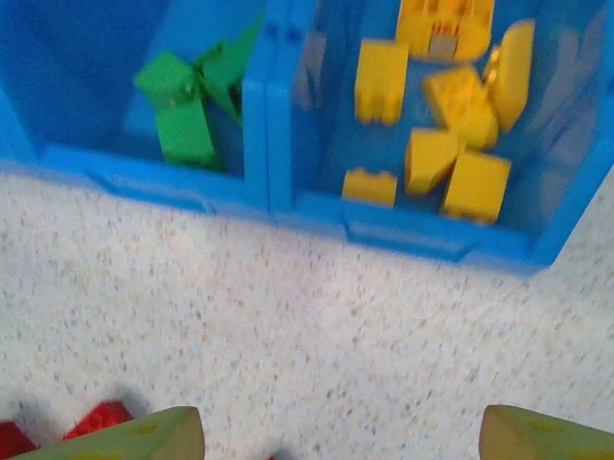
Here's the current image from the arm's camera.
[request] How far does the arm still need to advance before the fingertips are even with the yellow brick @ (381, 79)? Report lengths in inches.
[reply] approximately 9.2 inches
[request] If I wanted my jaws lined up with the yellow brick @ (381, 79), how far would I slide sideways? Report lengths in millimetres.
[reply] 27 millimetres right
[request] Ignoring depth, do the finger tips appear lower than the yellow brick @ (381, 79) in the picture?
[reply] yes
